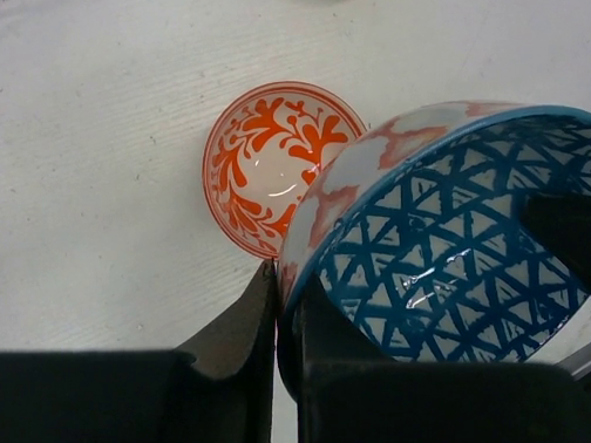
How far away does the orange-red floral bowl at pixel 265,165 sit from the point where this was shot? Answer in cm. The camera is 32.5 cm from the orange-red floral bowl at pixel 265,165.
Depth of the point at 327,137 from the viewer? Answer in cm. Its depth is about 31.8 cm.
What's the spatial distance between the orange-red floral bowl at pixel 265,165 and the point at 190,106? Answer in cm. Approximately 6.7 cm.
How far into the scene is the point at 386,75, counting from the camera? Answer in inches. Close to 14.1 in.
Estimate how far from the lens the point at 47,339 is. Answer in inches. About 12.3 in.
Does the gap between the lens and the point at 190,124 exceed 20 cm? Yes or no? Yes.
